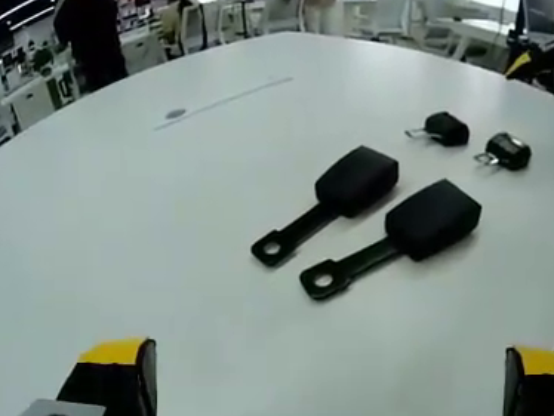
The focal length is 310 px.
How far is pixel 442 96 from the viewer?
0.468 metres

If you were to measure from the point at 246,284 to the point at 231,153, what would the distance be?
196 mm

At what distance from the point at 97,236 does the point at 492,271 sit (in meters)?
0.380

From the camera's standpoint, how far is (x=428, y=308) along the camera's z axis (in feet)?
0.642

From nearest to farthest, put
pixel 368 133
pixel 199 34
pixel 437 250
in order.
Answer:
1. pixel 437 250
2. pixel 368 133
3. pixel 199 34

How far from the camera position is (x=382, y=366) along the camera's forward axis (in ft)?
0.565

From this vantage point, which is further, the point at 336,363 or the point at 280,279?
the point at 280,279

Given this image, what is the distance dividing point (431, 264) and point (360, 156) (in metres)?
0.125

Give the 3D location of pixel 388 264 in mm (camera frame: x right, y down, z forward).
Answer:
(86, 45, 231)

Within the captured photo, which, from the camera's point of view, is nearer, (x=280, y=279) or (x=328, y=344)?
(x=328, y=344)

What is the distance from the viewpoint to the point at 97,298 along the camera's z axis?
0.239 m

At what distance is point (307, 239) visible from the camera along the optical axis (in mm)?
262

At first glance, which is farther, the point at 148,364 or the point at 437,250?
the point at 437,250

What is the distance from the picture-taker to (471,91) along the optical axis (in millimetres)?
490

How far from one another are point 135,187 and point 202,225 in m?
0.130

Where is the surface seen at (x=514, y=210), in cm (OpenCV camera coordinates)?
(23.5, 0.5, 24.8)

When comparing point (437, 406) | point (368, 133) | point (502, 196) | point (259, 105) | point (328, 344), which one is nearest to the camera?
point (437, 406)

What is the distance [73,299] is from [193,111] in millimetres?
366

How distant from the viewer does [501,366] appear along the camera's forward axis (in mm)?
149

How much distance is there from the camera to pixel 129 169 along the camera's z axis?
0.391m

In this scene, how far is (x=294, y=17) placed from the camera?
274.4 cm

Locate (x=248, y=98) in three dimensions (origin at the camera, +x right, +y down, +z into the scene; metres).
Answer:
(-0.054, -0.188, 0.519)

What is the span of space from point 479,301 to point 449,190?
99 millimetres
